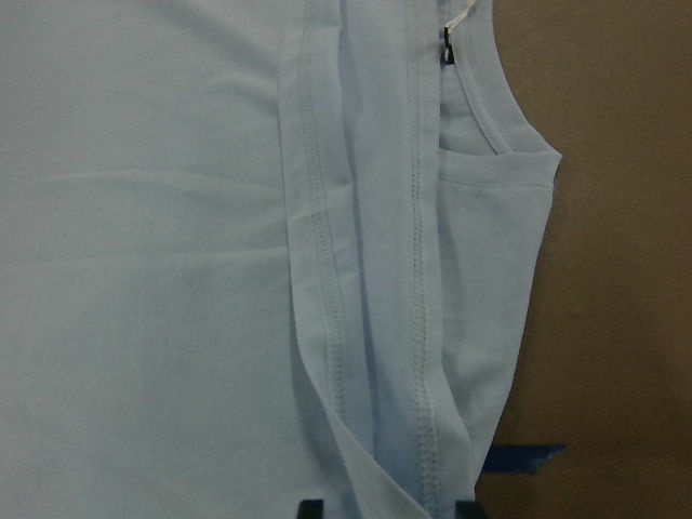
**Question:** How far from the camera would you say pixel 40,408 is?
a) 22.9 centimetres
b) 6.6 centimetres
c) 10.0 centimetres
d) 15.2 centimetres
**Answer:** a) 22.9 centimetres

**Question:** Does pixel 609,436 fall at a range of less than 30 centimetres from the camera?
a) No
b) Yes
**Answer:** b) Yes

**Question:** Checking: how far is pixel 634,64 from my camera right now?
a) 19.0 centimetres
b) 38.7 centimetres
c) 27.1 centimetres
d) 55.2 centimetres
**Answer:** c) 27.1 centimetres

**Question:** whether pixel 673,343 is farther from the viewer than pixel 94,242
a) No
b) Yes
**Answer:** a) No

**Question:** I'm wondering how far pixel 673,343 is from pixel 609,436.
a) 4.8 centimetres
b) 3.2 centimetres
**Answer:** a) 4.8 centimetres

